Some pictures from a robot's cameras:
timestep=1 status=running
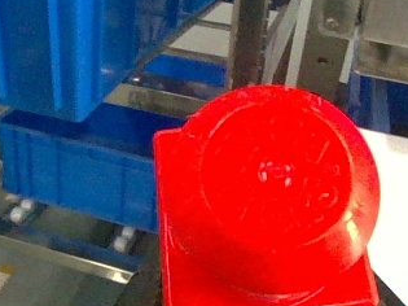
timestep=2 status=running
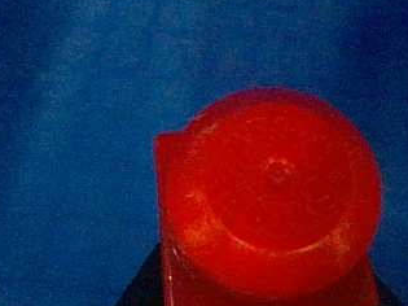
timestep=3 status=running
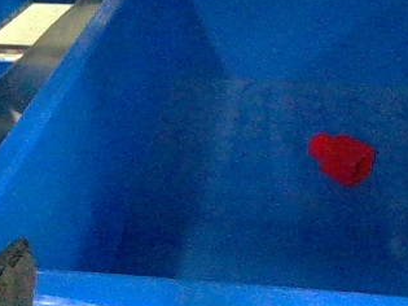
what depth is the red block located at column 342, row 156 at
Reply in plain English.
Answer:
0.484 metres or so.
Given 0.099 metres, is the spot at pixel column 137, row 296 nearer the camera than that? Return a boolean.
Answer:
false
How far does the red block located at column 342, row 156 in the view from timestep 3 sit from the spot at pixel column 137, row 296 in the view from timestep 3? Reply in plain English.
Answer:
Straight line: 0.334 metres.
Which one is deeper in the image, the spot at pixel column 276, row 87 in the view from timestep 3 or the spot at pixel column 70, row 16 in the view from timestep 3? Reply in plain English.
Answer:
The spot at pixel column 70, row 16 in the view from timestep 3 is the farther one.
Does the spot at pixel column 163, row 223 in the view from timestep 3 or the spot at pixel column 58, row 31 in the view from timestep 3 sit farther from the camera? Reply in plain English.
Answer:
Farther: the spot at pixel column 58, row 31 in the view from timestep 3
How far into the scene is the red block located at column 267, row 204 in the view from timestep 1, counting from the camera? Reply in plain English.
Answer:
I'd estimate 0.066 metres.
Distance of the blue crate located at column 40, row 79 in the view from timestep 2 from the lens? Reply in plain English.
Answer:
Depth: 0.299 metres.
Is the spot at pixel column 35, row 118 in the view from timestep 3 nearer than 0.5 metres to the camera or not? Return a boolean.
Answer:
true
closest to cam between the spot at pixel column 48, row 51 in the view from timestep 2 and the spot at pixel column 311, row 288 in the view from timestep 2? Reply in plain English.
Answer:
The closer one is the spot at pixel column 311, row 288 in the view from timestep 2.
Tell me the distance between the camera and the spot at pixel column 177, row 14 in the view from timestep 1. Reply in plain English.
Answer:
I'd estimate 0.833 metres.
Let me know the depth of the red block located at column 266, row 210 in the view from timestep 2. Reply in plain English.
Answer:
Maybe 0.070 metres.
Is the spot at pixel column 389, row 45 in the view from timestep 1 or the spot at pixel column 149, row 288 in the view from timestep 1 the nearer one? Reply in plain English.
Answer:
The spot at pixel column 149, row 288 in the view from timestep 1 is closer.
